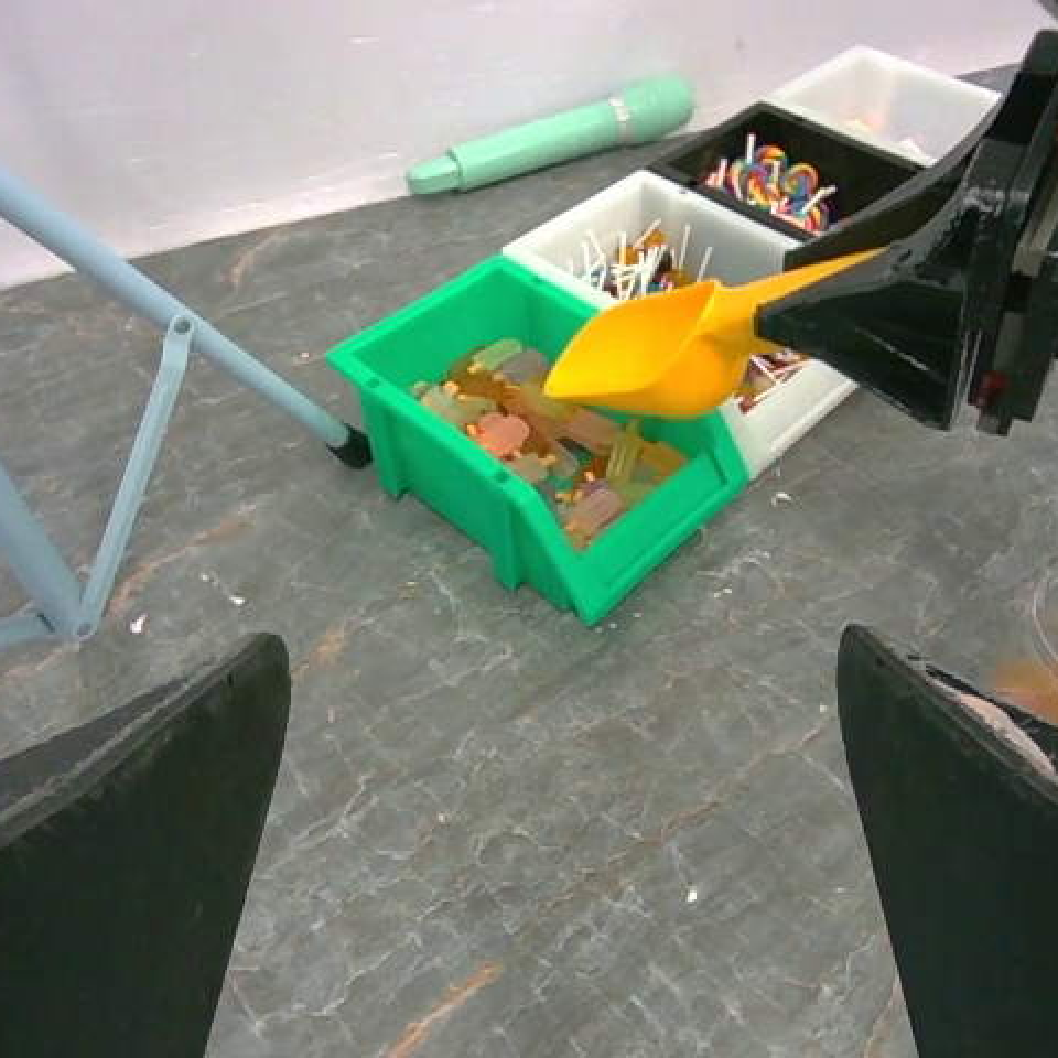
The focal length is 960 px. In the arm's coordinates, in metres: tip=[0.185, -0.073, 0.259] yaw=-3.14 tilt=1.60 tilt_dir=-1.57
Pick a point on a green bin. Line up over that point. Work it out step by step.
Green bin: pixel (499, 303)
Spot straight below the gripper: (576, 1049)
Offset right in the picture ~ -0.037 m
Offset up in the picture ~ 0.355 m
Picture right, in the arm's axes = (cos(yaw), sin(yaw)) = (cos(-3.14), sin(-3.14)) = (-1.000, -0.002)
Picture up, in the arm's axes = (-sin(yaw), cos(yaw)) = (0.002, -1.000)
Move = offset right * picture right + offset up * picture up = -0.037 * (-1.000, -0.002) + 0.355 * (0.002, -1.000) = (0.038, -0.355) m
Goal = tip + move = (0.185, -0.073) + (0.038, -0.355) = (0.223, -0.428) m
Length of the move = sqrt(0.038**2 + (-0.355)**2) = 0.357 m
Lined up before moving (within 0.02 m)? 0.357 >= 0.02, so no
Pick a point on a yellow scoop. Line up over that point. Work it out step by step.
Yellow scoop: pixel (655, 358)
Spot straight below the gripper: (576, 1049)
Offset right in the picture ~ 0.037 m
Offset up in the picture ~ 0.235 m
Picture right, in the arm's axes = (cos(yaw), sin(yaw)) = (cos(-3.14), sin(-3.14)) = (-1.000, -0.002)
Picture up, in the arm's axes = (-sin(yaw), cos(yaw)) = (0.002, -1.000)
Move = offset right * picture right + offset up * picture up = 0.037 * (-1.000, -0.002) + 0.235 * (0.002, -1.000) = (-0.037, -0.235) m
Goal = tip + move = (0.185, -0.073) + (-0.037, -0.235) = (0.148, -0.308) m
Length of the move = sqrt((-0.037)**2 + (-0.235)**2) = 0.238 m
Lined up before moving (within 0.02 m)? 0.238 >= 0.02, so no
